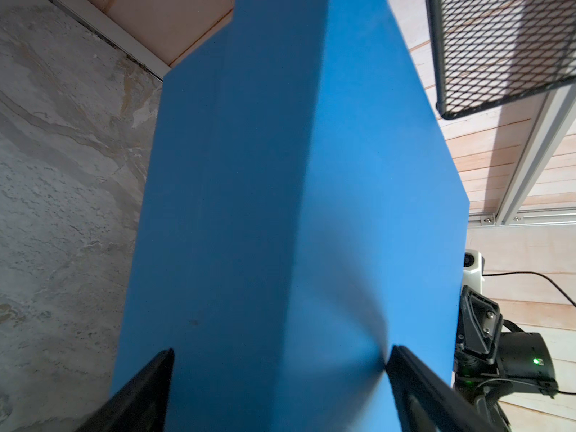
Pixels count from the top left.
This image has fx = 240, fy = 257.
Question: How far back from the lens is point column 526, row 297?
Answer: 25.4 in

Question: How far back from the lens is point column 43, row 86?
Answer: 7.6 in

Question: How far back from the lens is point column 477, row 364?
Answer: 12.9 in

